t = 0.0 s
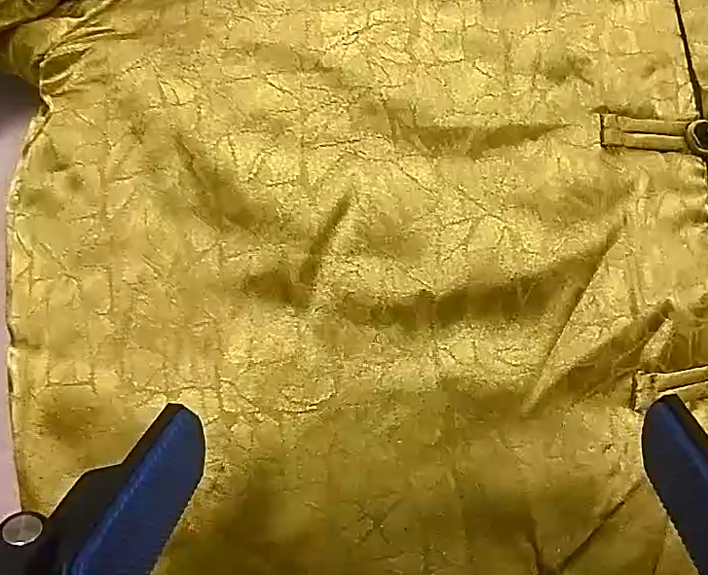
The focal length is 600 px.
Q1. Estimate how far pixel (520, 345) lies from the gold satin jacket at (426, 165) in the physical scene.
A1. About 6.5 centimetres.

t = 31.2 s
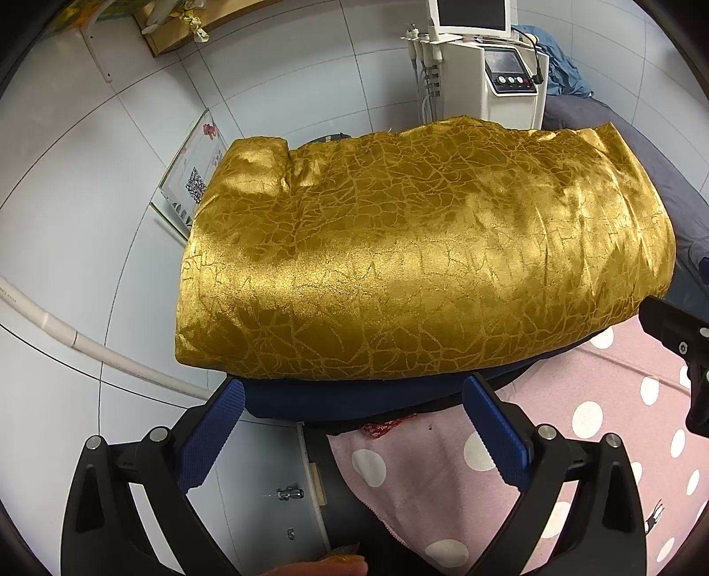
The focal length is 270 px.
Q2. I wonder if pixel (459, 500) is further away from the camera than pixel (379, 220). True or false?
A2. True.

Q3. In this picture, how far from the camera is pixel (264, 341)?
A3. About 15.7 centimetres.

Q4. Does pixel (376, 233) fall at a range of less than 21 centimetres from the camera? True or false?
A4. True.

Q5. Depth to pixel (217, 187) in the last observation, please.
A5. About 19.4 centimetres.

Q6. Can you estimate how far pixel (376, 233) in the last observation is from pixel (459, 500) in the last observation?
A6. About 39.5 centimetres.

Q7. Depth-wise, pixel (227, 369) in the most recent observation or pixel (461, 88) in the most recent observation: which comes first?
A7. Pixel (227, 369) in the most recent observation.

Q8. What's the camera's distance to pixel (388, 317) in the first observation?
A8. About 18.4 centimetres.

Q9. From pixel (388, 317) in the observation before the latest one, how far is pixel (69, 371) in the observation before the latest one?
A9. About 10.6 centimetres.

